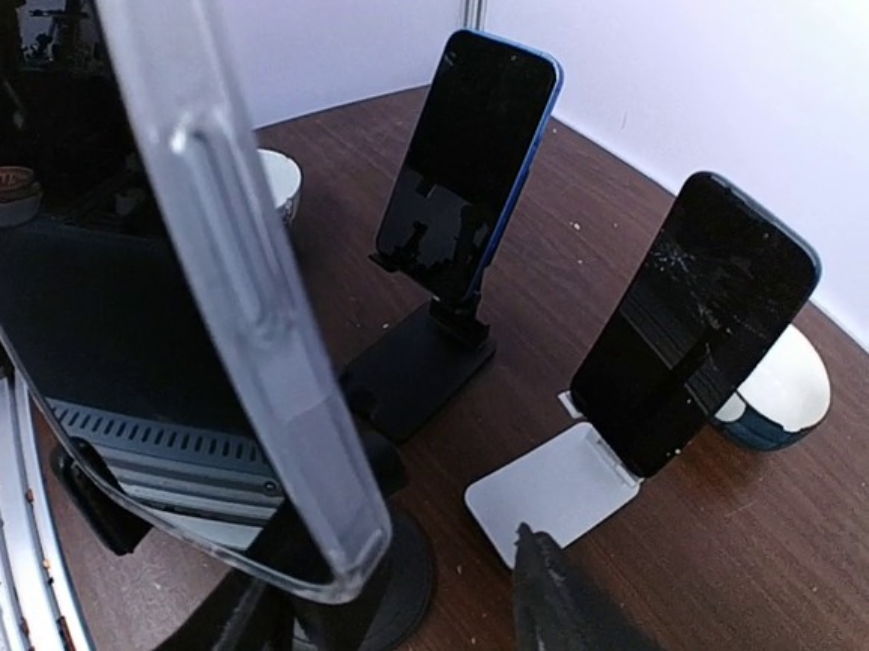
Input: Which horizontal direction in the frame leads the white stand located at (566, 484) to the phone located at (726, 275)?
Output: right
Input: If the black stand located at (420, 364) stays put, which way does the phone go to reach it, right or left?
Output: left
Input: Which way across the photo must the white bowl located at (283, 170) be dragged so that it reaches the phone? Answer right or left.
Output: right
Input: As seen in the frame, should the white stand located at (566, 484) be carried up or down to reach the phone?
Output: up
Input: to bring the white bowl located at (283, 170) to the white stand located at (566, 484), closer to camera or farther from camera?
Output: closer
